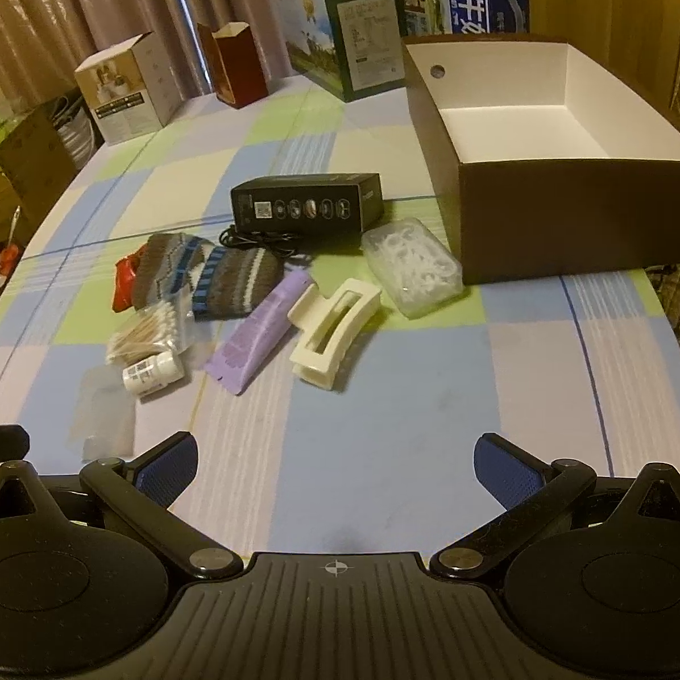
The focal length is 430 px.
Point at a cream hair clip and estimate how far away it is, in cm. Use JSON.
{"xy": [333, 332], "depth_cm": 31.5}
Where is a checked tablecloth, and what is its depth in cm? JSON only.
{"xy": [422, 395], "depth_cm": 29.1}
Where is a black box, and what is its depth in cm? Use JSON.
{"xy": [306, 207], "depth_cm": 36.6}
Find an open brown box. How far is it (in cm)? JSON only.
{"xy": [581, 214], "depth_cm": 27.3}
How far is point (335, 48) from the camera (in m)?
0.526
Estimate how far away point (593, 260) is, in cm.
31.2
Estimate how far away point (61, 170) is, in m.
1.245
